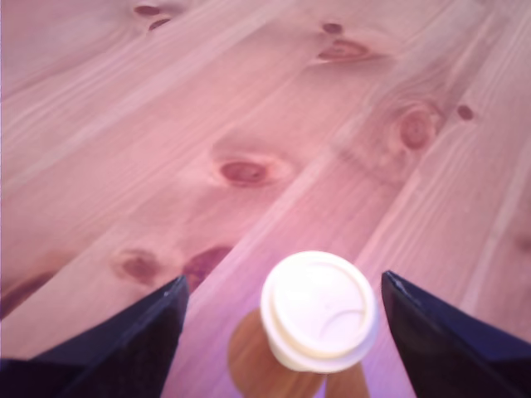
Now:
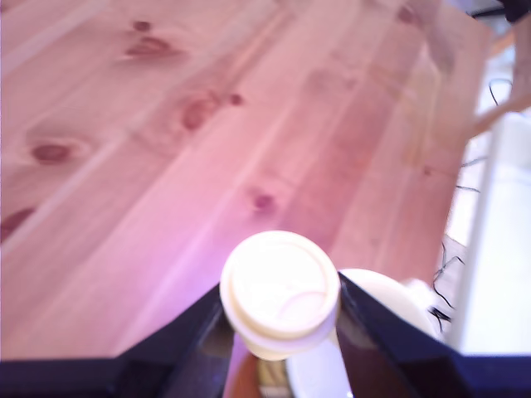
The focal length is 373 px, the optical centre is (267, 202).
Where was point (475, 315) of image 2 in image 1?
out of view
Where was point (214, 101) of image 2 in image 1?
[437, 114]
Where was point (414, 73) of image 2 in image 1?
out of view
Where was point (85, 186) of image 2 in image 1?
[290, 219]
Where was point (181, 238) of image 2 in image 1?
hidden
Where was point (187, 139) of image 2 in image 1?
[412, 162]
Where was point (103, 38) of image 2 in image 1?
[291, 40]
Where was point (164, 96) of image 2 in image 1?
[373, 106]
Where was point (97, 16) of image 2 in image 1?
[282, 18]
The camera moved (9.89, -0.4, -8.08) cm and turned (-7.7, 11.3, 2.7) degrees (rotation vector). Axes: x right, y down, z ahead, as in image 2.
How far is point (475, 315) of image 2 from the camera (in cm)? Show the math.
Same point in image 1: out of view, so can't triangulate
Depth: about 28.9 cm
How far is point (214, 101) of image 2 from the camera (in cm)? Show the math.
Same point in image 1: (437, 114)
Lens distortion: small
Without the rotation = (437, 114) rotated by (7.7, -11.3, -2.7) degrees = (354, 61)
Parallax in x = 354 - 214 = 140 px
Pixels from centre = 354 - 267 = 87 px
Depth = (focal length * move right - pixels from centre * move ahead) / parallax = (373 * 9.89 - 87 * (-8.08)) / 140 = (3688.97 - (-702.96)) / 140 = 4391.93 / 140 = 31.4 cm
